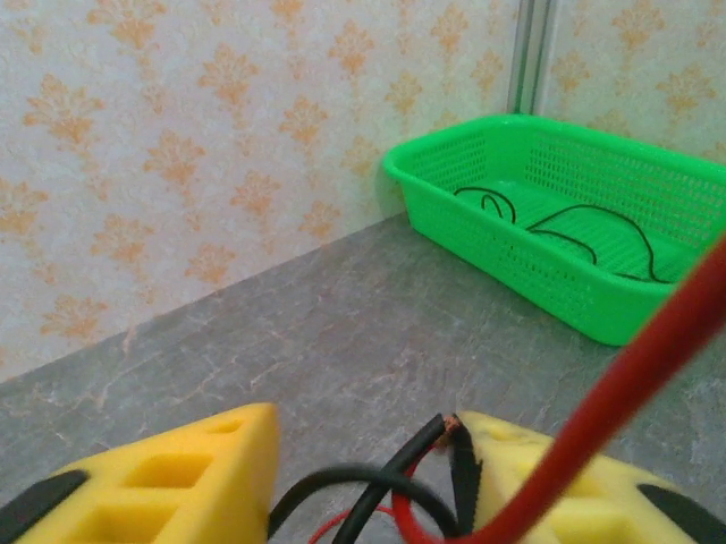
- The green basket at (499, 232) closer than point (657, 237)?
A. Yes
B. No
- A.
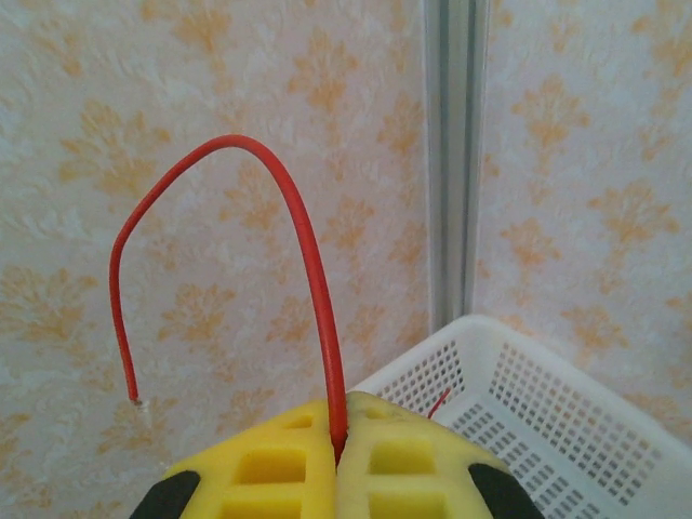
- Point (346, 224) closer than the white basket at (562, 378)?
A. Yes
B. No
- A.
